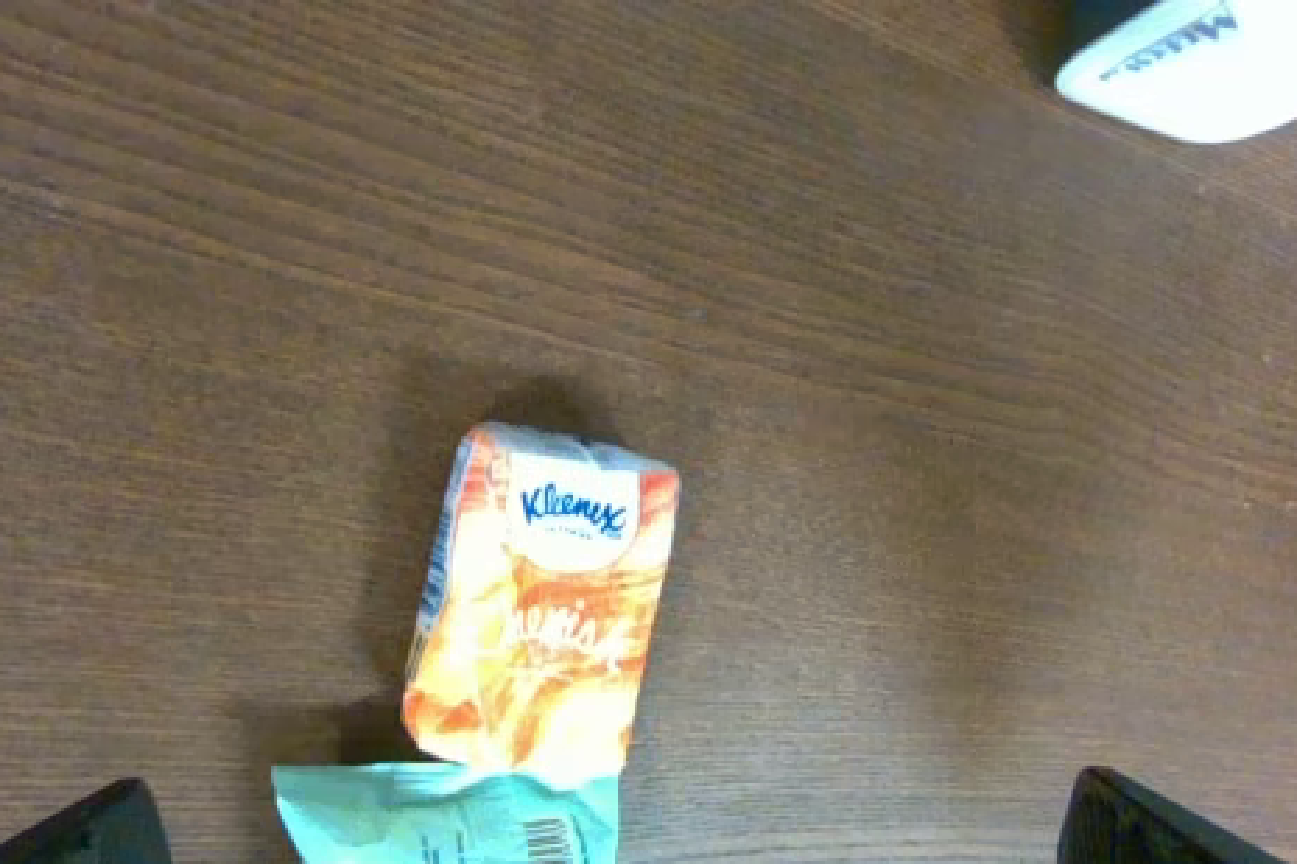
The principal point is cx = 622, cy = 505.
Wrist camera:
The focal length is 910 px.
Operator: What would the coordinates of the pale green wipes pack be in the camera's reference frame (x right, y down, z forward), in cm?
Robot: [-3.6, 7.9, 20.4]
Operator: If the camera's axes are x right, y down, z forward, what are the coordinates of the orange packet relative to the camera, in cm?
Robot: [-1.6, 0.9, 20.8]
